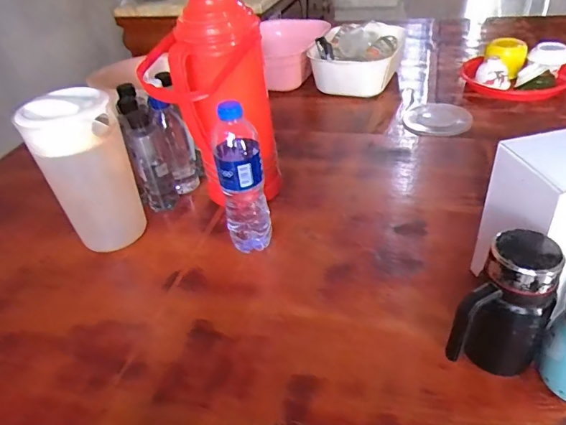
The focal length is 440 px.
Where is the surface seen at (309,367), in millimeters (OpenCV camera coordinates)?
(32, 185, 530)

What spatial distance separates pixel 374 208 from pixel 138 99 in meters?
0.468

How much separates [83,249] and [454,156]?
0.683 m

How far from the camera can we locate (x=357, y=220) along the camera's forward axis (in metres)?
0.730

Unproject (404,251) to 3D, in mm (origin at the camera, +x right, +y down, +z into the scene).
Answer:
(180, 58, 663)

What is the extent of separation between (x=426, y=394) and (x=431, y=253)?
0.220 m

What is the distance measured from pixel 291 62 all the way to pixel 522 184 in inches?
33.12

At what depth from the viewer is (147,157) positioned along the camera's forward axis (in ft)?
2.495

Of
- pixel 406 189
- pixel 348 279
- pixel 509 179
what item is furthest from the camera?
pixel 406 189

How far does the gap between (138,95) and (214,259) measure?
36.6 centimetres

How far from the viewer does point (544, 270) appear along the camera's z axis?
15.93 inches

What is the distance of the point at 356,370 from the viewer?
516 mm

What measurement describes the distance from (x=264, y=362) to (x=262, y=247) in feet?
0.658

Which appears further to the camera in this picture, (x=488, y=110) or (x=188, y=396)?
(x=488, y=110)

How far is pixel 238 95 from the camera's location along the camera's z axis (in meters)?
0.650

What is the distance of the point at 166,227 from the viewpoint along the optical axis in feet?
2.557

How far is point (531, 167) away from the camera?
1.499 feet

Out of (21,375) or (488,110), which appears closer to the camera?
(21,375)

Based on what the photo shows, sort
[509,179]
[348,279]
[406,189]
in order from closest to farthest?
[509,179]
[348,279]
[406,189]

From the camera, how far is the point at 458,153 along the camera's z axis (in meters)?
0.860

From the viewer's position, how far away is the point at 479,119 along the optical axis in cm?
97.5

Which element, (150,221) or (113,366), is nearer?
(113,366)

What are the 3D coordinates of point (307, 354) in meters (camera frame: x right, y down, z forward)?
(0.030, 0.174, 0.545)
